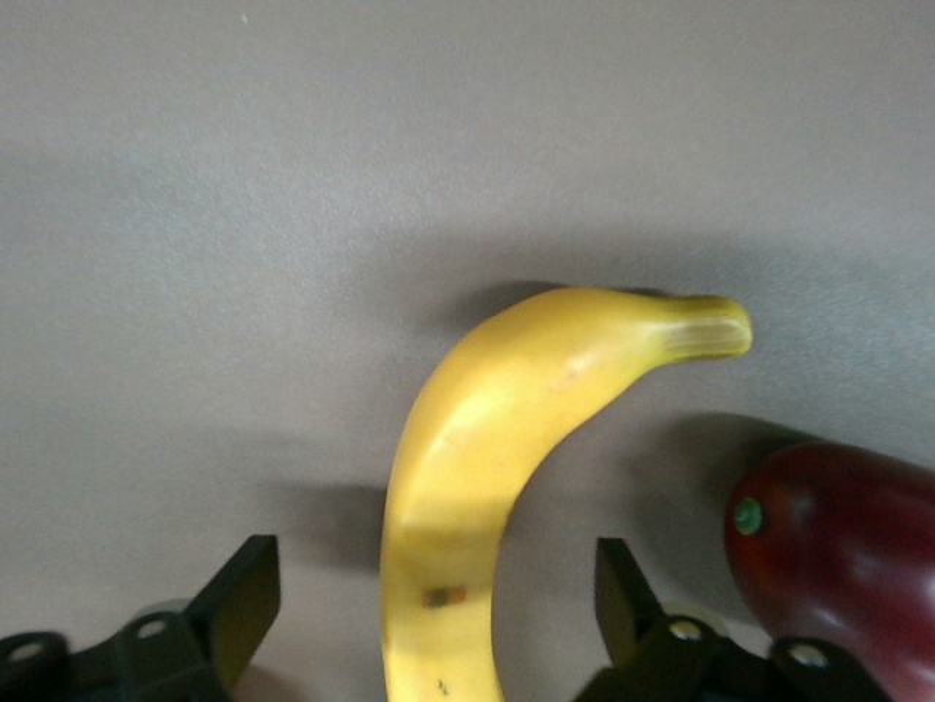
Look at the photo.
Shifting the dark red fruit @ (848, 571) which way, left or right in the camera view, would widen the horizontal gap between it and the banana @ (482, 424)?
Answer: Right.
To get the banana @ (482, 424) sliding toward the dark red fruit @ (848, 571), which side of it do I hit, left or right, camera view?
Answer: Left.
